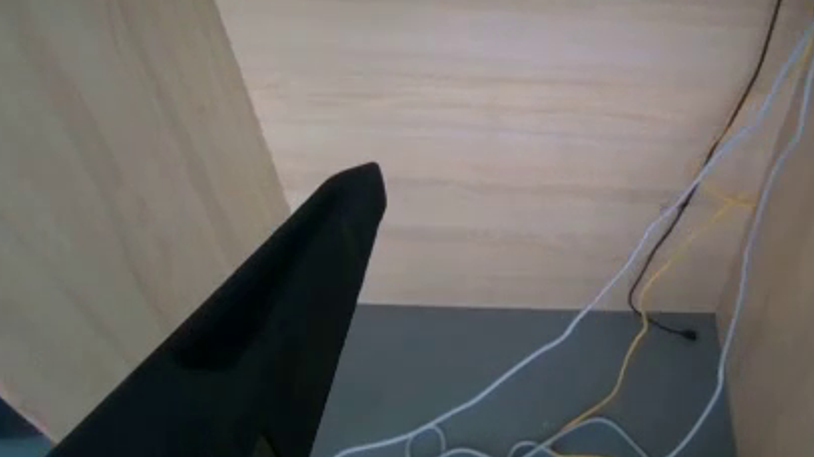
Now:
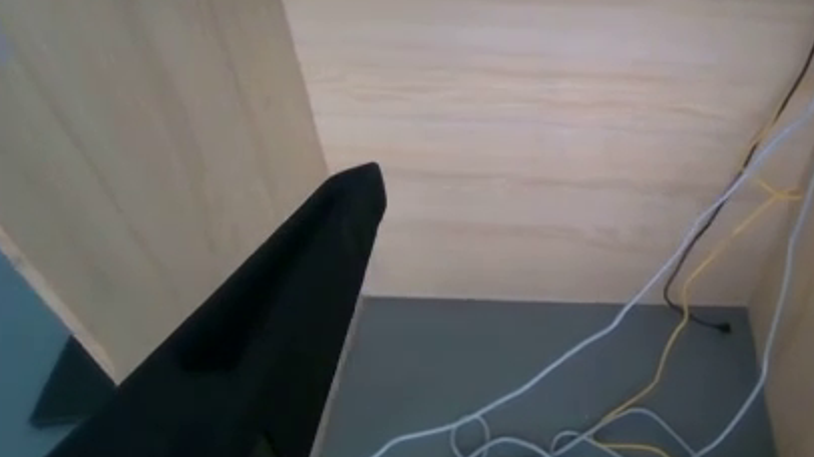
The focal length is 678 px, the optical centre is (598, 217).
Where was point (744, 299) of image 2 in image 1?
[711, 305]
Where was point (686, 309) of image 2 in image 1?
[645, 316]
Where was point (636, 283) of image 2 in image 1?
[592, 289]
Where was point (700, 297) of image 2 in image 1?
[659, 304]
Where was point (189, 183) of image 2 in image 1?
[102, 197]
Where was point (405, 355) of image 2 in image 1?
[363, 364]
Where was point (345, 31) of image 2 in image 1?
[283, 37]
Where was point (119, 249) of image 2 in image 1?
[13, 268]
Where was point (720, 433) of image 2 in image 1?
[680, 443]
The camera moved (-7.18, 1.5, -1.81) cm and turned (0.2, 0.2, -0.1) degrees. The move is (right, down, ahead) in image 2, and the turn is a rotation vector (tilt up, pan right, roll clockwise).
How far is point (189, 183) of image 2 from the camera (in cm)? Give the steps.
Same point in image 1: (102, 197)
Lens distortion: small
With the camera's turn undone = (102, 197) rotated by (-0.2, -0.2, 0.1) degrees = (98, 198)
Shift in x = 98 - 189 = -91 px
Pixels from centre = 98 - 598 = -500 px
Depth = (focal length * move right - pixels from centre * move ahead) / shift = (678 * (-7.18) - (-500) * (-1.81)) / (-91) = (-4868.04 - 905) / (-91) = -5773.04 / (-91) = 63.4 cm
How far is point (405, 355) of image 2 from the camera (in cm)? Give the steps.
Same point in image 1: (363, 364)
Lens distortion: small
With the camera's turn undone = (363, 364) rotated by (-0.2, -0.2, 0.1) degrees = (360, 366)
Shift in x = 360 - 405 = -45 px
Pixels from centre = 360 - 598 = -238 px
Depth = (focal length * move right - pixels from centre * move ahead) / shift = (678 * (-7.18) - (-238) * (-1.81)) / (-45) = (-4868.04 - 430.78) / (-45) = -5298.82 / (-45) = 117.8 cm
